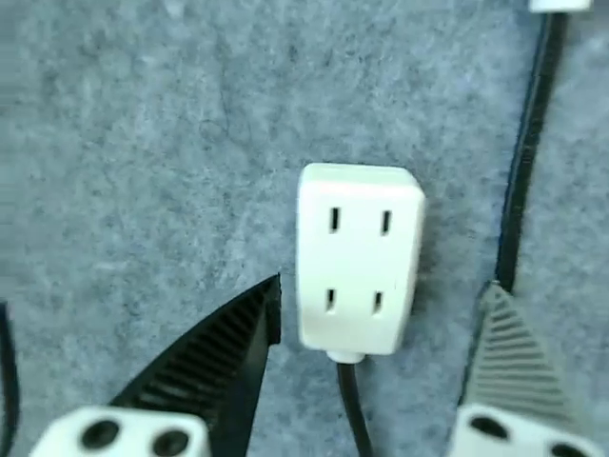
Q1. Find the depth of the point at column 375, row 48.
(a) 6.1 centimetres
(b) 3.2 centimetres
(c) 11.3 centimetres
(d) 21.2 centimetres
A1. c

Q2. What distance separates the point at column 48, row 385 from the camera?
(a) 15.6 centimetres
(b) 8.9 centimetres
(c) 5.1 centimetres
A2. a

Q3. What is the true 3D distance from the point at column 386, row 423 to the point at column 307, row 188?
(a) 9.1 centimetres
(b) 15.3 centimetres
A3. a

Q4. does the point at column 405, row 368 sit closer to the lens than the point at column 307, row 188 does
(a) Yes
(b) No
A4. b

